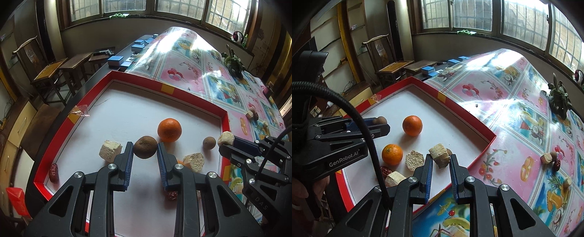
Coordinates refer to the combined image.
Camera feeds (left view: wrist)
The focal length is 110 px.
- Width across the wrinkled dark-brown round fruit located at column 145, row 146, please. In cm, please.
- around 2.6 cm
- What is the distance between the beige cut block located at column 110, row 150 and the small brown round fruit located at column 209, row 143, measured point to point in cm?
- around 14.5 cm
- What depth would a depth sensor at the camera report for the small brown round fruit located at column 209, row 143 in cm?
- around 15.5 cm
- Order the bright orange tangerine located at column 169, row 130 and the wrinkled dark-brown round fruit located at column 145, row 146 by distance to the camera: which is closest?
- the wrinkled dark-brown round fruit
